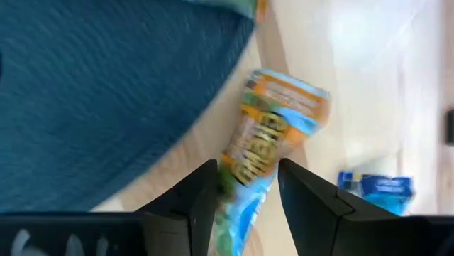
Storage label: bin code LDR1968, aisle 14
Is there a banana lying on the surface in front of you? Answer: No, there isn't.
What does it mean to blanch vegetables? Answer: Boil them briefly, then cool in ice water
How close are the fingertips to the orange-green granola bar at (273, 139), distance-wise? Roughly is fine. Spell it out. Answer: two centimetres
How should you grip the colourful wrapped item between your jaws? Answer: Close your jaws gently around its sides so you don't crush what's inside.
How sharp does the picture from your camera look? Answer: Rather blurry
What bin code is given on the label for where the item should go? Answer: LDR1968
